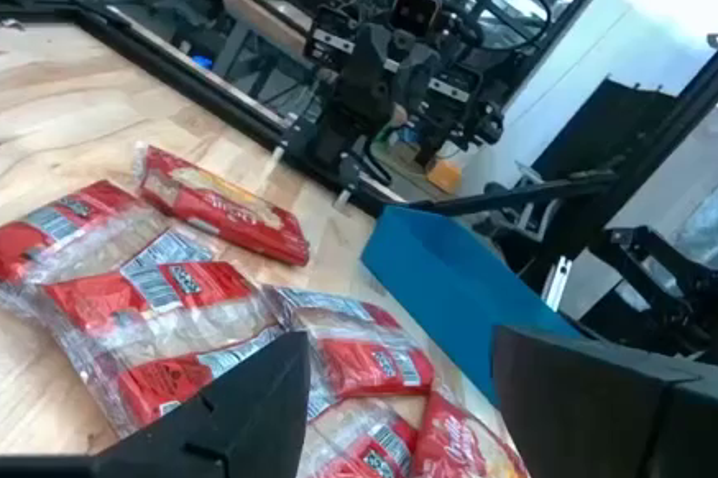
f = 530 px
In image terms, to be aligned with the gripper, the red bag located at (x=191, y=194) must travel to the right.
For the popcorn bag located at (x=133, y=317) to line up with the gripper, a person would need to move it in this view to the right.
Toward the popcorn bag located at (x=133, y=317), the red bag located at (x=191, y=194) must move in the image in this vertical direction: down.
